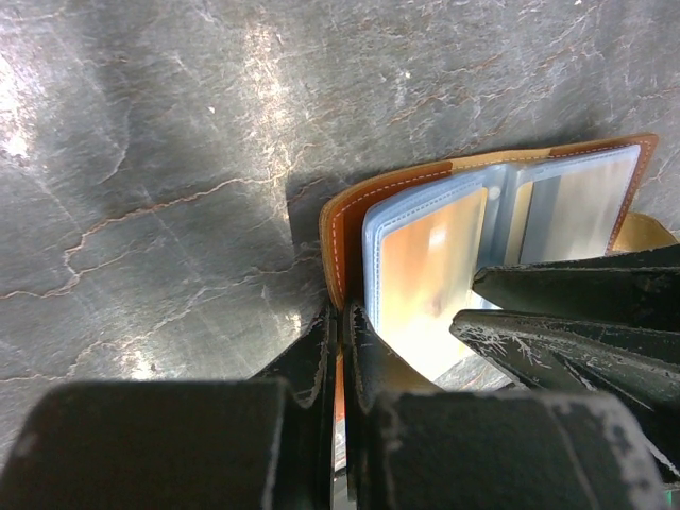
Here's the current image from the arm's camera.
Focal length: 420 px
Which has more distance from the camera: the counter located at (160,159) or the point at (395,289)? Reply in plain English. The point at (395,289) is more distant.
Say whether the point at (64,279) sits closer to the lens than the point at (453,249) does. Yes.
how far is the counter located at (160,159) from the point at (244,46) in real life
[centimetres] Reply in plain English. That's roughly 3.5 cm.
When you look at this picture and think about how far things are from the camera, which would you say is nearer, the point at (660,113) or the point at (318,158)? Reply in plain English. The point at (318,158) is closer.
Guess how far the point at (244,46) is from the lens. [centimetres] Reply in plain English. Depth: 10.0 cm.
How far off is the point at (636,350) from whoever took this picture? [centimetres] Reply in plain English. The point at (636,350) sits about 11.6 cm away.
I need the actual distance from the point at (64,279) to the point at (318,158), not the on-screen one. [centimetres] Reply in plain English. My estimate is 7.5 cm.
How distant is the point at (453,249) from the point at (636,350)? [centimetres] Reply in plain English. The distance is about 6.3 cm.
